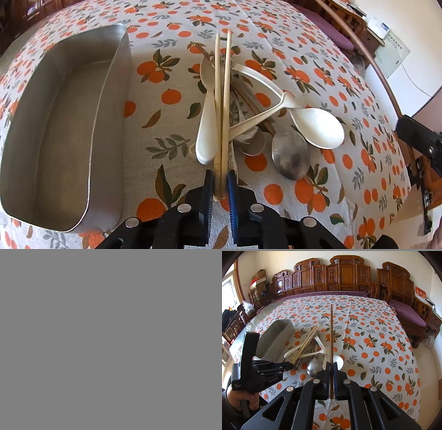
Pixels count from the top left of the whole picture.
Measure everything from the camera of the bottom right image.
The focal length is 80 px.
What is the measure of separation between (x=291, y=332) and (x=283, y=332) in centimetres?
4.6

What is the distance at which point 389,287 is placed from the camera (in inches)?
20.09

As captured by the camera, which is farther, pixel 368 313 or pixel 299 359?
pixel 368 313

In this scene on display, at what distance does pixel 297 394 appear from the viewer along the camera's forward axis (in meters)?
0.065

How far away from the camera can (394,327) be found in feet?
1.055

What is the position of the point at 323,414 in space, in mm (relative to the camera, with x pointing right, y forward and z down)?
(-19, 145, 163)

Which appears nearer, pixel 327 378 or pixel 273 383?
pixel 327 378

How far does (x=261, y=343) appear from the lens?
0.900 ft

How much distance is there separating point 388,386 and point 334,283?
1.391 meters

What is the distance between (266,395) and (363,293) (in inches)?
53.44

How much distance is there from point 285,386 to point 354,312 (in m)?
0.438

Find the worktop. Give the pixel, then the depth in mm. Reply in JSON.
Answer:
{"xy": [373, 336], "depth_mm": 291}

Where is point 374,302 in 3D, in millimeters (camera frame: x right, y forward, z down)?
(316, 509, -301)

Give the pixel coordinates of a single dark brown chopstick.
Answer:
(331, 336)

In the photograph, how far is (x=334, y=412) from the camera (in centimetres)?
14.8

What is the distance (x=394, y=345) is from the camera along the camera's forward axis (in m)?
0.253

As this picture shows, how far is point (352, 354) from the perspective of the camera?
0.250 meters

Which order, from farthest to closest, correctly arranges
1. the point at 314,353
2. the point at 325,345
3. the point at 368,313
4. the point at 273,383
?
the point at 368,313 > the point at 325,345 > the point at 314,353 > the point at 273,383

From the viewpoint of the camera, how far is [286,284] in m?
1.224
